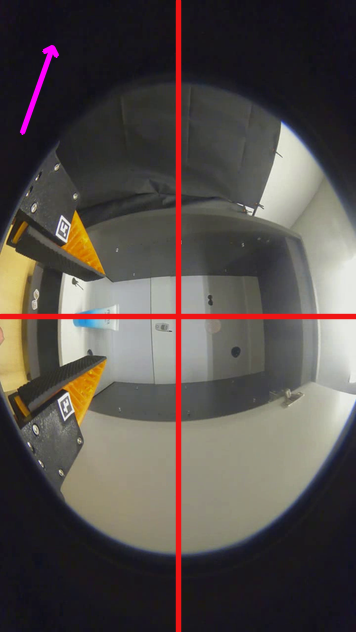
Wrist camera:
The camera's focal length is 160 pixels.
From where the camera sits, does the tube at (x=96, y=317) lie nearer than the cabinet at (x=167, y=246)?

yes

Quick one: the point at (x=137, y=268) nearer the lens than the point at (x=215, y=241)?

no

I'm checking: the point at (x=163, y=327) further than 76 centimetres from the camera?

no

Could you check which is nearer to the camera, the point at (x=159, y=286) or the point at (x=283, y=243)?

the point at (x=283, y=243)

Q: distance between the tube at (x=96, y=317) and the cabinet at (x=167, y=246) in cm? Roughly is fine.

23 centimetres

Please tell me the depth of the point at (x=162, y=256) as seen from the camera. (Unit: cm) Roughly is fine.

37 centimetres

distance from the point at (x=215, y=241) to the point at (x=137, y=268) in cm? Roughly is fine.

25 centimetres

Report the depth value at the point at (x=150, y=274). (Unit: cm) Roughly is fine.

49 centimetres

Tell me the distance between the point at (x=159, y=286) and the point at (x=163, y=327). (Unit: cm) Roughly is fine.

13 centimetres

